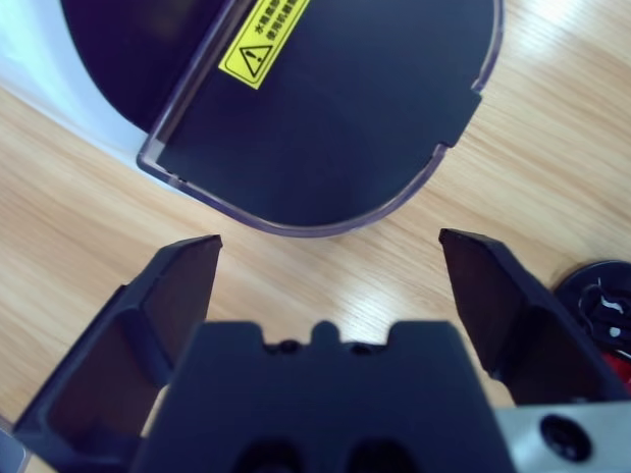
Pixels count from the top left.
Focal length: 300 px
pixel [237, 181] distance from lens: 8.1 centimeters.
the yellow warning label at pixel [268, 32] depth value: 8.2 centimeters.
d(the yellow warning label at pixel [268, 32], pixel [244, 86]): 1.6 centimeters.
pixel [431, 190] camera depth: 24.5 centimeters.
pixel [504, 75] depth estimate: 24.4 centimeters.
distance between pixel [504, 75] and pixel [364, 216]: 24.9 centimeters.
